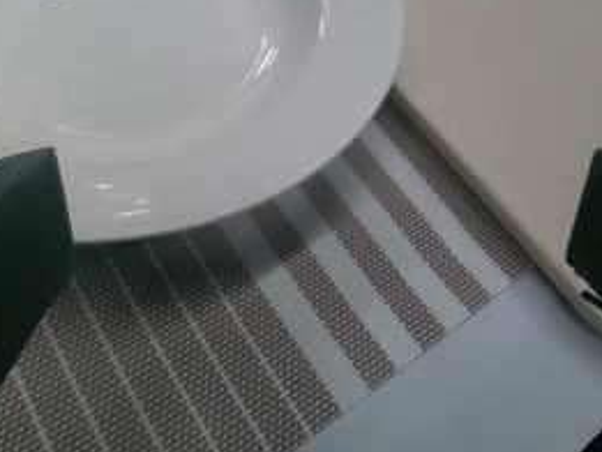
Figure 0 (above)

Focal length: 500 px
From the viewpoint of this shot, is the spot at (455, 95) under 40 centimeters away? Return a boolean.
True
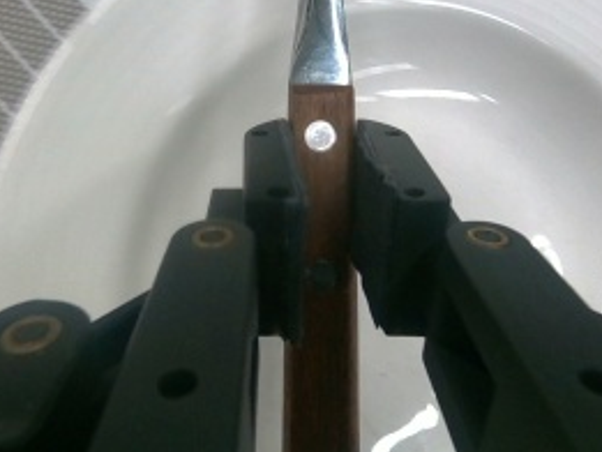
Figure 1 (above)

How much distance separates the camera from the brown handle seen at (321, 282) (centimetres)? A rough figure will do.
About 10 centimeters.
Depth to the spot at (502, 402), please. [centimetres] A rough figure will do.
About 6 centimeters.
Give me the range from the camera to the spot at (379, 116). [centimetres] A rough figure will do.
About 15 centimeters.
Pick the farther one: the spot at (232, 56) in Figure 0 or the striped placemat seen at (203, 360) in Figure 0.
The spot at (232, 56) in Figure 0.
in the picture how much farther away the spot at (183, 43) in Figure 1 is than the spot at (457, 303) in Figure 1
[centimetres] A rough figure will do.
About 5 centimeters.
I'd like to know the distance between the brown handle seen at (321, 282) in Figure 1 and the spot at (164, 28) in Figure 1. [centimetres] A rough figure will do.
About 7 centimeters.
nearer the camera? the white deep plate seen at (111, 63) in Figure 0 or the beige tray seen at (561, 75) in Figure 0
The white deep plate.
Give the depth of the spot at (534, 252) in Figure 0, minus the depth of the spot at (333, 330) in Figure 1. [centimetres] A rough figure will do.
8 centimeters.
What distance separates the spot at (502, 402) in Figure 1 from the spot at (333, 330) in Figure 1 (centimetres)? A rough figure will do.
About 4 centimeters.
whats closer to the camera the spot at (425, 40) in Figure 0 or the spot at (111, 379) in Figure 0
The spot at (111, 379) in Figure 0.
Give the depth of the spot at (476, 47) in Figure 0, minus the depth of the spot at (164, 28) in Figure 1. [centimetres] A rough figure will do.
11 centimeters.
